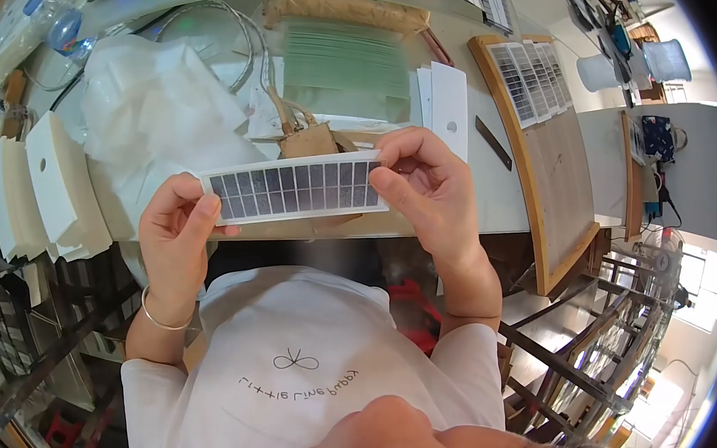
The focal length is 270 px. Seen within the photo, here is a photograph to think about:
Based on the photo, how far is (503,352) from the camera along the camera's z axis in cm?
97.0

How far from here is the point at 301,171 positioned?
0.187m

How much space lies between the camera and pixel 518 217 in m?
0.404

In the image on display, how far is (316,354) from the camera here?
270 mm

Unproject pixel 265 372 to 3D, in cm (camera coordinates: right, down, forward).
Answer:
(-9.4, 15.4, 23.5)

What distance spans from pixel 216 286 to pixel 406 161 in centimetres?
40.3

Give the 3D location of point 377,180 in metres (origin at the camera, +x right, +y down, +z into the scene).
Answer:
(0.014, -0.031, 0.190)

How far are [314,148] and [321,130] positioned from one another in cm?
2.0

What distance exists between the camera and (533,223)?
1.312 feet

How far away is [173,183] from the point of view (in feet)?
0.566

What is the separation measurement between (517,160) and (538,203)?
8.4cm

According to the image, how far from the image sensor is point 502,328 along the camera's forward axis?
1.055 meters

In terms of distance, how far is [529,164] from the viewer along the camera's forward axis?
37.5 cm

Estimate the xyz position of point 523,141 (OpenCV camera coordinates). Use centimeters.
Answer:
(27.1, -13.3, 36.4)

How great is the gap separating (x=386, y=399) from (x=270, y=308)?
10.85 inches

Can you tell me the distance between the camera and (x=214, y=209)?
7.16 inches

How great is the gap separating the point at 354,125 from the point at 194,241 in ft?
0.681
